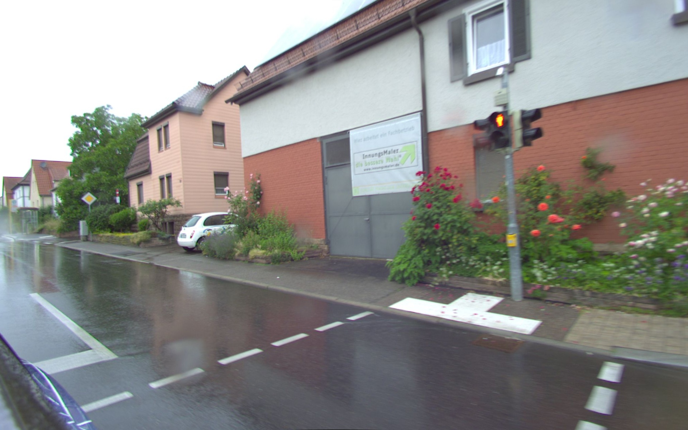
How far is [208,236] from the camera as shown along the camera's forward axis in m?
12.8

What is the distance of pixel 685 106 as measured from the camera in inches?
227

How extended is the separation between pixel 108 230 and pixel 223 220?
17.4m

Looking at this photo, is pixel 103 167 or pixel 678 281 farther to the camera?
pixel 103 167

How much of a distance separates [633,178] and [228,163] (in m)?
18.7

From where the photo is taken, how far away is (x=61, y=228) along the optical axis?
1196 inches

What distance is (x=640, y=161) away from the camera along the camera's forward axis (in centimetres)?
620

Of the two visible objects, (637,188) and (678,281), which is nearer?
(678,281)

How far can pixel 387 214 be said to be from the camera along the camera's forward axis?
988cm

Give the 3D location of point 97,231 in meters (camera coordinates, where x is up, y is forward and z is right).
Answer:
(-1.22, 25.54, -17.25)

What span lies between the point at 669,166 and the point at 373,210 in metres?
6.25

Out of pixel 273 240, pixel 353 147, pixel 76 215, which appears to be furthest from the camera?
pixel 76 215

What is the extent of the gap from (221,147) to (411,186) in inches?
575

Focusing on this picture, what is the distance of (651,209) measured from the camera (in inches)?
210

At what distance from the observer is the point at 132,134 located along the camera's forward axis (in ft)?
114

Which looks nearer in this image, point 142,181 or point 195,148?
point 195,148

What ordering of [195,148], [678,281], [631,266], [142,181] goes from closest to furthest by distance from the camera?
[678,281] < [631,266] < [195,148] < [142,181]

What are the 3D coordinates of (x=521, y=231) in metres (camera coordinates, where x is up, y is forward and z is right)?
(-0.31, 6.52, 3.35)

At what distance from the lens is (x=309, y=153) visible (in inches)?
471

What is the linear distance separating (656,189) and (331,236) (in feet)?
25.8

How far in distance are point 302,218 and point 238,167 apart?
1055 centimetres

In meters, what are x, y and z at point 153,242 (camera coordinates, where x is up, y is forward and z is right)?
(-1.38, 17.78, -9.19)

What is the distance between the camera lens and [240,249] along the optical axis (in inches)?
440
